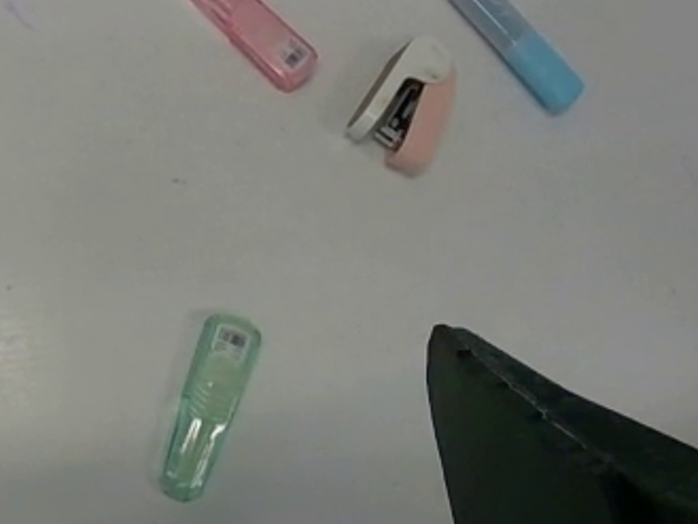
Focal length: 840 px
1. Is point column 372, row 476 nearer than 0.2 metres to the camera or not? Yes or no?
No.
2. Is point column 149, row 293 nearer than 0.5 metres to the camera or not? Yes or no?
Yes.
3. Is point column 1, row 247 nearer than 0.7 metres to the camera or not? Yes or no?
Yes.
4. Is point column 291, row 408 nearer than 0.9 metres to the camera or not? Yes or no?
Yes.
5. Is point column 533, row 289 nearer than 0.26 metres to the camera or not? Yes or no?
No.
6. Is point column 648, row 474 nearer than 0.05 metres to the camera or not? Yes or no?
No.
